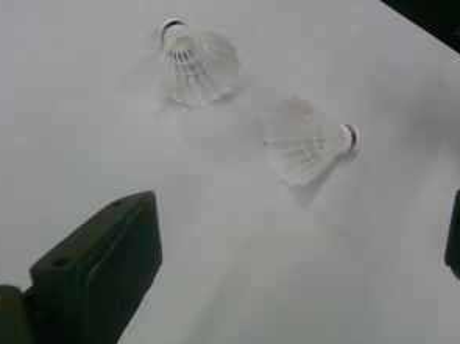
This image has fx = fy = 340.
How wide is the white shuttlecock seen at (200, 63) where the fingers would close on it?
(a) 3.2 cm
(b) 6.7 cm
(b) 6.7 cm
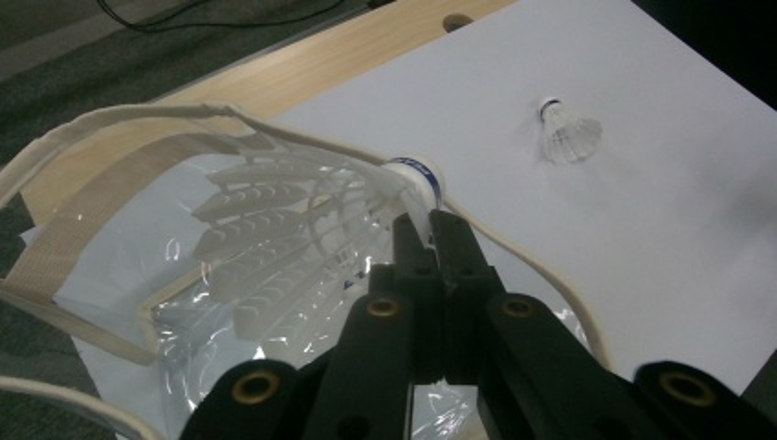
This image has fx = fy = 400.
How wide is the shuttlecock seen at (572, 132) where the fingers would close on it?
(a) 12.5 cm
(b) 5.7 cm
(b) 5.7 cm
